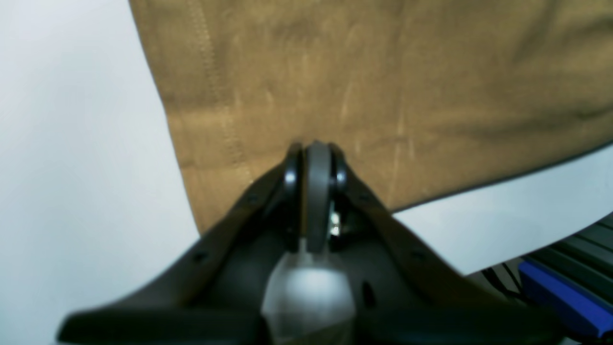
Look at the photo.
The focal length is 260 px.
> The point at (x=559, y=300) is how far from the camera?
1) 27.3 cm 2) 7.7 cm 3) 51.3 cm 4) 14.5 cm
1)
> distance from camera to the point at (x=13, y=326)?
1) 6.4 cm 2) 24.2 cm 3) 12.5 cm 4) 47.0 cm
3)
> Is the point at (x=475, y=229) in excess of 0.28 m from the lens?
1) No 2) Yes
1)
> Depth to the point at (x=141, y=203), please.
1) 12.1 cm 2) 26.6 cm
1)
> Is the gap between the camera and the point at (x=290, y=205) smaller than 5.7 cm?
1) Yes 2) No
2)
